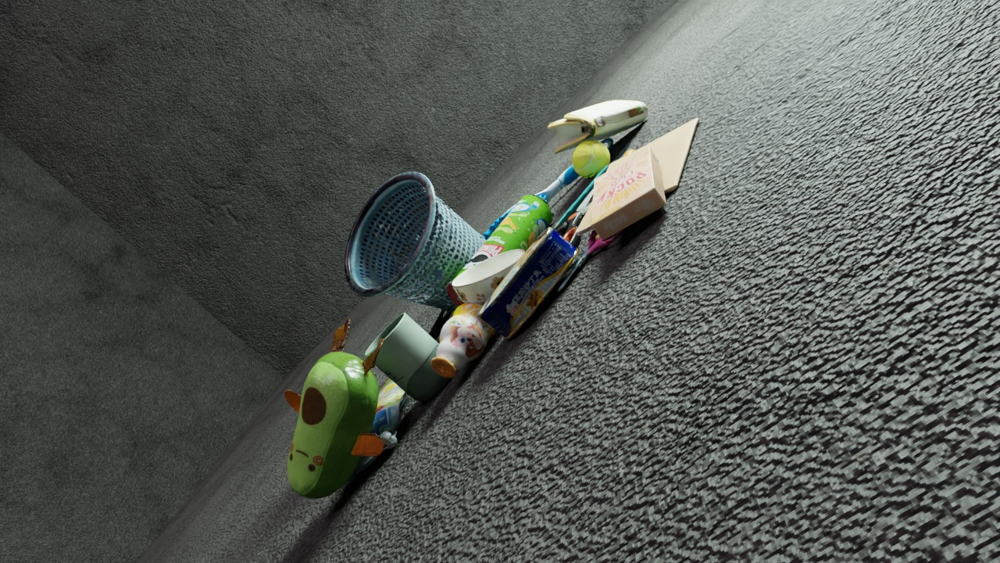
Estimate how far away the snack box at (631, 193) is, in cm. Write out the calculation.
Opposite edges: (587, 214), (661, 172)
True size ≈ 10.3 cm
Size in the image = √((661 − 587)² + (214 − 172)²) = 85 px
Focal length ≈ 720 px
Depth = focal length × true size / size in the image = 720 × 10.3 / 85 = 87.2 cm
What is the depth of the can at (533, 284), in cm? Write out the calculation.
Opposite edges: (563, 237), (493, 328)
True size ≈ 14.6 cm
Size in the image = √((563 − 493)² + (328 − 237)²) = 115 px
Depth = focal length × true size / size in the image = 720 × 14.6 / 115 = 91.4 cm
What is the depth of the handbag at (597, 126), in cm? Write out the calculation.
Opposite edges: (554, 134), (647, 107)
True size ≈ 17.0 cm
Size in the image = √((647 − 554)² + (134 − 107)²) = 97 px
Depth = focal length × true size / size in the image = 720 × 17.0 / 97 = 126.2 cm
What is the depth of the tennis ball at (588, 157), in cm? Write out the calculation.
Opposite edges: (571, 159), (610, 159)
True size ≈ 6.7 cm
Size in the image = 610 − 571 = 39 px
Depth = focal length × true size / size in the image = 720 × 6.7 / 39 = 123.7 cm
